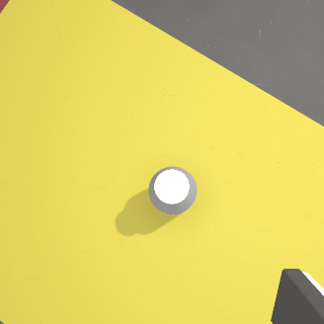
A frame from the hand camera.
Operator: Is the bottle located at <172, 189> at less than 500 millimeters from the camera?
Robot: yes
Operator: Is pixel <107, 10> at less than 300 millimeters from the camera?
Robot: no
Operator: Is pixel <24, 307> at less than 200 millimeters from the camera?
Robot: no
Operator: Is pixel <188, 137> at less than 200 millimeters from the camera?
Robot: no
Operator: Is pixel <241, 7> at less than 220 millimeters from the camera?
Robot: no
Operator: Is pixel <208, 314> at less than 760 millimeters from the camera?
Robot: yes
